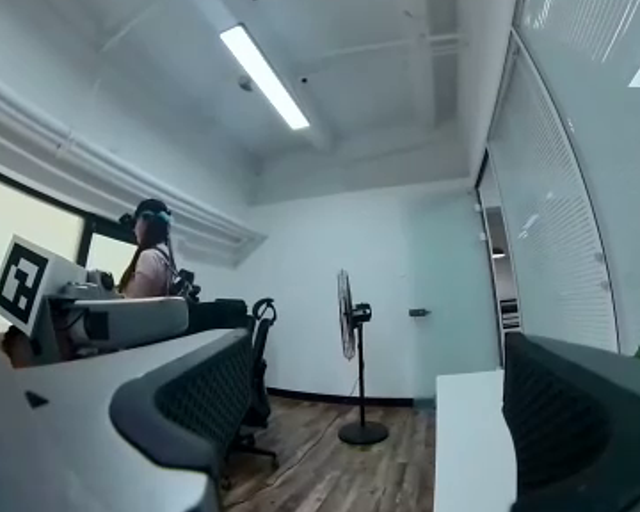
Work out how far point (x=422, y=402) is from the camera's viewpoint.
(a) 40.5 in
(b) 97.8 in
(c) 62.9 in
b
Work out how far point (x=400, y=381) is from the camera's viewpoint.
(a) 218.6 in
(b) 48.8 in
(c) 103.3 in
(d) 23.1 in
c
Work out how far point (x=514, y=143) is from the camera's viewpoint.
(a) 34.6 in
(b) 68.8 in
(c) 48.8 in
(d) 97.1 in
c
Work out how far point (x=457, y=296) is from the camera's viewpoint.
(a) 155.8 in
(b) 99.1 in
b
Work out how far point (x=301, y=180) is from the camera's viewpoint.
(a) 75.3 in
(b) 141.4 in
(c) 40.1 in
b
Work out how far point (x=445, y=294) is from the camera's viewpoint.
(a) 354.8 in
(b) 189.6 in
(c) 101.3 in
c
